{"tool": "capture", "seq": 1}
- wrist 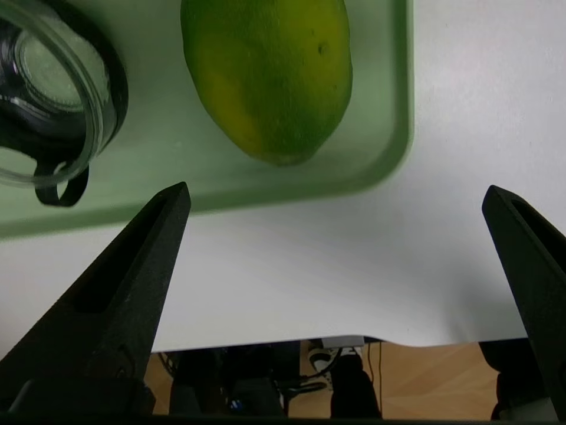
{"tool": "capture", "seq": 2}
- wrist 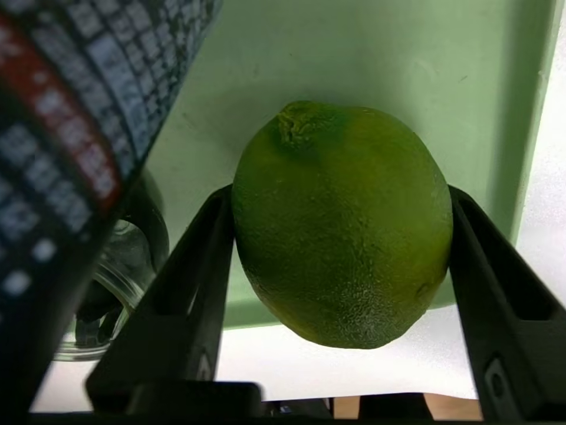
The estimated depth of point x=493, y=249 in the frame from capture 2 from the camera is 9.6 cm.
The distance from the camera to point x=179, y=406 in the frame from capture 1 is 37.3 cm.
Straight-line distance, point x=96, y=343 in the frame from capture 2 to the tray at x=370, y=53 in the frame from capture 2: 14.3 cm.
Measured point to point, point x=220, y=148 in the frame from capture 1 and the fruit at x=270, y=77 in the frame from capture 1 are 9.1 cm apart.
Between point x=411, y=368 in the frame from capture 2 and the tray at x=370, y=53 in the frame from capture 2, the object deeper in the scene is point x=411, y=368 in the frame from capture 2.
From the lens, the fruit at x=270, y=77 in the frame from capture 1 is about 12.7 cm away.
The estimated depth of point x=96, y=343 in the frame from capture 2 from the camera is 14.9 cm.
